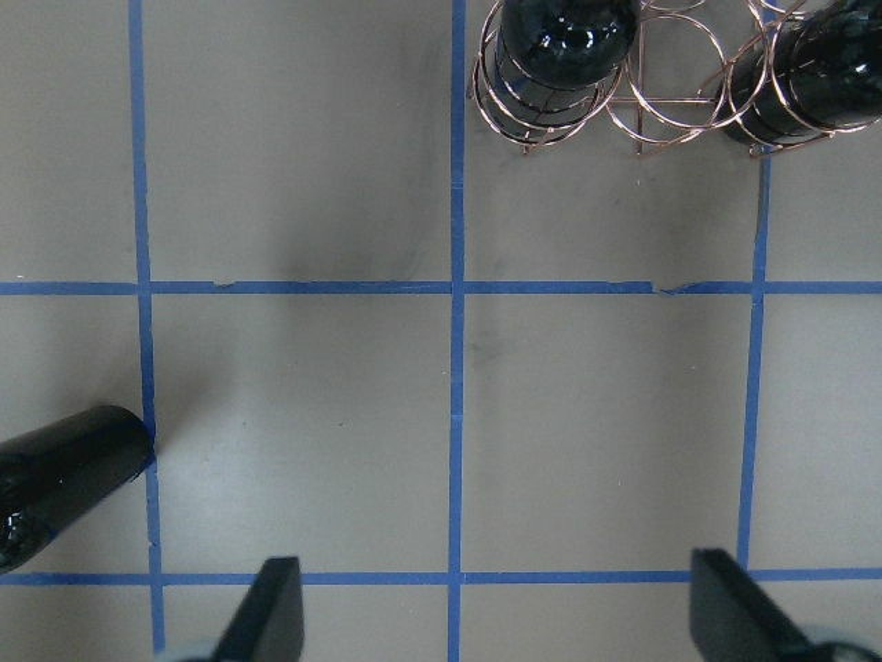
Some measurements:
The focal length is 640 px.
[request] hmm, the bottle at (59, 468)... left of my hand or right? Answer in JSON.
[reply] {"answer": "left"}
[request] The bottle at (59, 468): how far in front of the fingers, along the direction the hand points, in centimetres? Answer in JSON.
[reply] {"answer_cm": 22.8}
